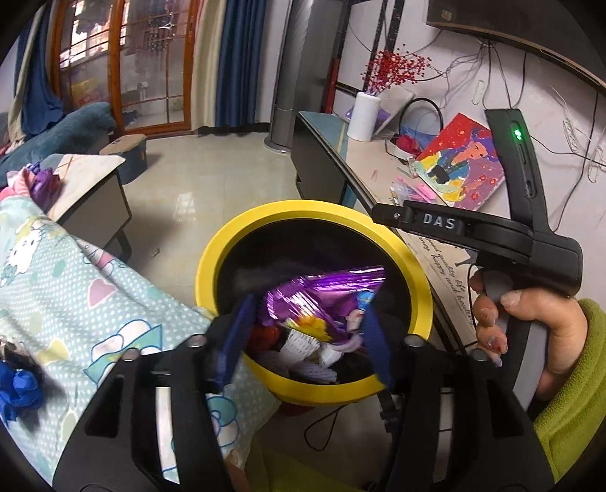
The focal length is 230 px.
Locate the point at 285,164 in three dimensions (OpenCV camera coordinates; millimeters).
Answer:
(-119, -517, 1509)

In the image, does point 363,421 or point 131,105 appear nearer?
point 363,421

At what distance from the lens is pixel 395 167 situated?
2.338 ft

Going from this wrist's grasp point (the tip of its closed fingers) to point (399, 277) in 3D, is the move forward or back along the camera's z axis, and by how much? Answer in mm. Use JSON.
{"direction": "forward", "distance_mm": 163}

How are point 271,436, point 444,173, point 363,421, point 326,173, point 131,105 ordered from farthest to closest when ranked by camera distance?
point 131,105, point 326,173, point 444,173, point 363,421, point 271,436

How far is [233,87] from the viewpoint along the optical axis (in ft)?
4.66

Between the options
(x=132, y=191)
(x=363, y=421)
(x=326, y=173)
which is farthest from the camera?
(x=132, y=191)

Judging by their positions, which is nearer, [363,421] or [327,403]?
[327,403]

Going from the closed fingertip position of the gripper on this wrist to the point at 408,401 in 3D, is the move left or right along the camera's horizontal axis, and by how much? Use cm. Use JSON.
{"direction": "right", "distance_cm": 3.0}

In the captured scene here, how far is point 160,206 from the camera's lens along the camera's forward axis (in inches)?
40.69

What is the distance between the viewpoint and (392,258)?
0.31m

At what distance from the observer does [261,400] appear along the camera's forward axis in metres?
0.13

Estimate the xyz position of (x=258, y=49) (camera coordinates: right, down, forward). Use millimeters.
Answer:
(-333, -1446, 1288)

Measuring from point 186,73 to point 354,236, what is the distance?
209.3 centimetres

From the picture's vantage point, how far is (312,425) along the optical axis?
0.49 metres

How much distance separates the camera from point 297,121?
3.517 ft

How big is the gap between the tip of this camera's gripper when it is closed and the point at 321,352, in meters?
0.29

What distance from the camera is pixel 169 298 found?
164 mm

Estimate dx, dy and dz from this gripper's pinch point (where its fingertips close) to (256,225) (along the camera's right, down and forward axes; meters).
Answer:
(-0.061, -0.056, 0.173)

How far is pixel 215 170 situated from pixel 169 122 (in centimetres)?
105.5

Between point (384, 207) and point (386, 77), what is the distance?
2.609 feet

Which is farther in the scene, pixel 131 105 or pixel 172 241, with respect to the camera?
pixel 131 105

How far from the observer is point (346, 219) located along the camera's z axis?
335mm

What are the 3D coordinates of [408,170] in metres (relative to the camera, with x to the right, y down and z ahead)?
(0.356, -0.237, 0.704)

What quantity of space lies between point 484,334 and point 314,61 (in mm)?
1705

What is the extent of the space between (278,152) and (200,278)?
1.57 meters

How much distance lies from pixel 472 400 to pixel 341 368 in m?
0.37
